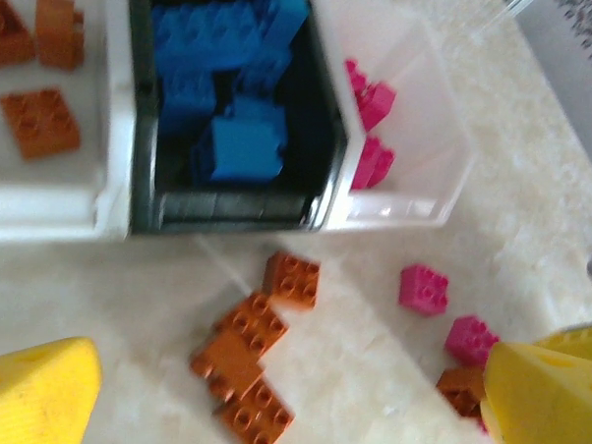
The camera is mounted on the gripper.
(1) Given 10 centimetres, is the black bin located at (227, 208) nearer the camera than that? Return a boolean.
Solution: False
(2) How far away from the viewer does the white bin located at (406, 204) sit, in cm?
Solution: The camera is separated from the white bin located at (406, 204) by 29.1 centimetres.
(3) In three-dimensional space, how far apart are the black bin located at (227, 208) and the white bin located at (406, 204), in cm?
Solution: The real-world distance between the black bin located at (227, 208) and the white bin located at (406, 204) is approximately 14.0 centimetres.
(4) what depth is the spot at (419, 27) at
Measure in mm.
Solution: From the viewpoint of this photo, the spot at (419, 27) is 328 millimetres away.
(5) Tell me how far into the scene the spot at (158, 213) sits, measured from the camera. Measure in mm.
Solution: The range from the camera to the spot at (158, 213) is 203 millimetres.
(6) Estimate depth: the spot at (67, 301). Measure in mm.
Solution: In camera coordinates, the spot at (67, 301) has a depth of 204 millimetres.
